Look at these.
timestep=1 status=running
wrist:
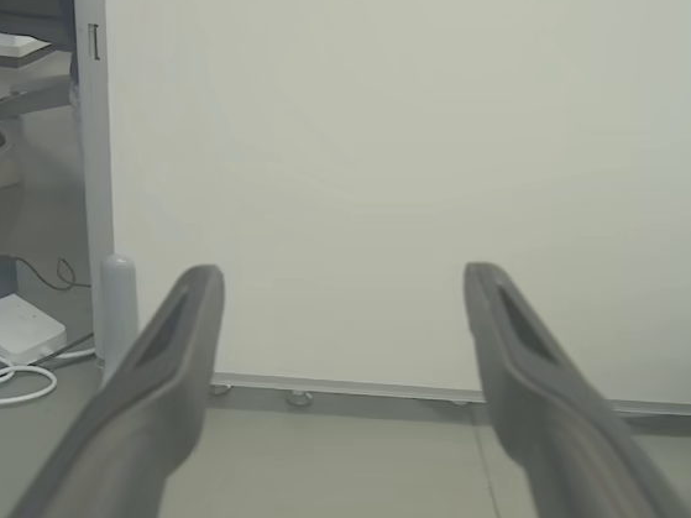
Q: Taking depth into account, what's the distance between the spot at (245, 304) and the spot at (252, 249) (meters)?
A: About 0.078 m
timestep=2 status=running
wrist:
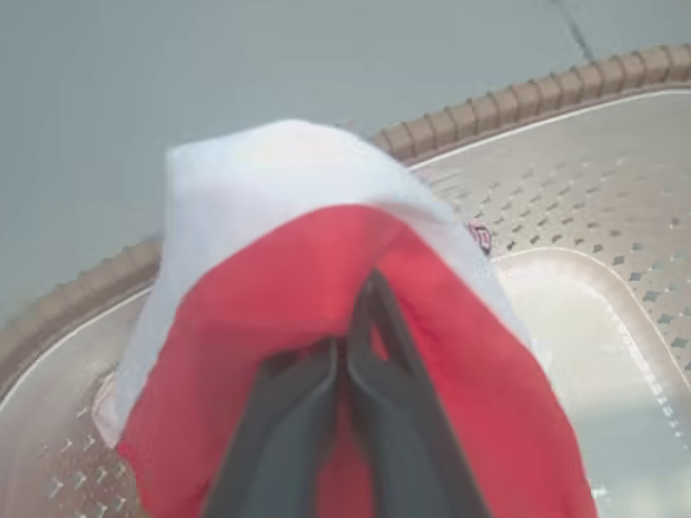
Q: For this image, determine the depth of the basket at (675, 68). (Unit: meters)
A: About 0.174 m
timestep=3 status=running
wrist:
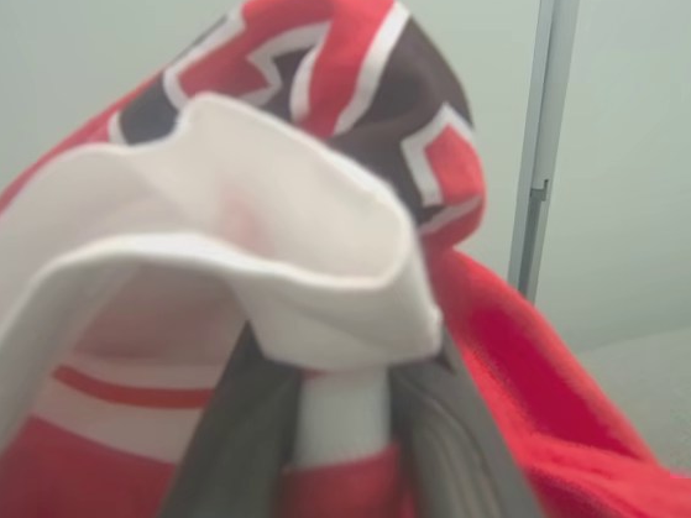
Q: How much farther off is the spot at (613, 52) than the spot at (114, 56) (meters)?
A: About 0.307 m
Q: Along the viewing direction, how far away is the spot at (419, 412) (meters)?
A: About 0.072 m
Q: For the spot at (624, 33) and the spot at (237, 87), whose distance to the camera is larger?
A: The spot at (624, 33)
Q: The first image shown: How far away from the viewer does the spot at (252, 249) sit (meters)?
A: About 0.720 m
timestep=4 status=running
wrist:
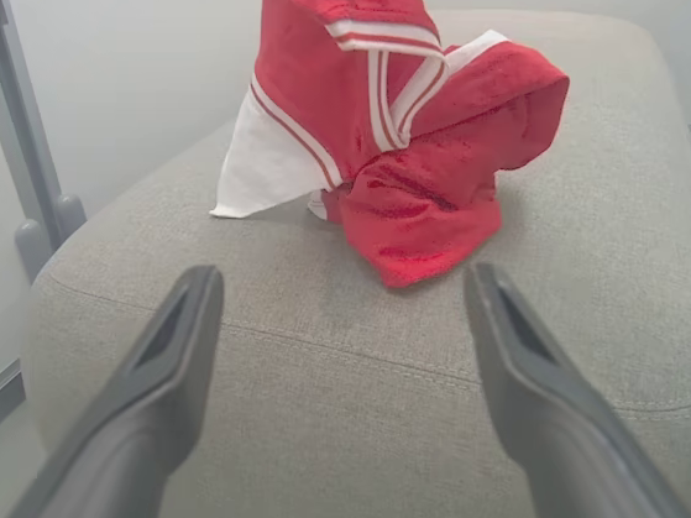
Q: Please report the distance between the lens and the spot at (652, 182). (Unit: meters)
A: About 0.507 m
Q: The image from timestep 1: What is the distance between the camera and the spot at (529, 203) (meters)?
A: About 0.704 m
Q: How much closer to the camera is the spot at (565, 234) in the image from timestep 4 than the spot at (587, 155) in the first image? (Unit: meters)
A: 0.236 m
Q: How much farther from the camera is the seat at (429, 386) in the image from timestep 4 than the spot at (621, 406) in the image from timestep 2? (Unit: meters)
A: 0.098 m
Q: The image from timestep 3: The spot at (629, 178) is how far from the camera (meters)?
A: About 1.011 m
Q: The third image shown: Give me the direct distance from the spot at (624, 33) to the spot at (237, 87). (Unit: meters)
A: About 0.989 m
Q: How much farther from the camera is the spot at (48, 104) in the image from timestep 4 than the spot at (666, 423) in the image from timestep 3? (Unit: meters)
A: 0.219 m
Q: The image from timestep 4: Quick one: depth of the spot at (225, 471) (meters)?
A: About 0.449 m
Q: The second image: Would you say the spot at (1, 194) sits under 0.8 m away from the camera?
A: Yes
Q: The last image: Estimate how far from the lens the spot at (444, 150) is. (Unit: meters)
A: About 0.405 m
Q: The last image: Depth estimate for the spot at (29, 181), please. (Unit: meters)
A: About 0.768 m
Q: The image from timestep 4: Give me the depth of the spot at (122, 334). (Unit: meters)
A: About 0.446 m
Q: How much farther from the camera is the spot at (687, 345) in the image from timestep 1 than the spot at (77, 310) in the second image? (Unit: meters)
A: 0.641 m
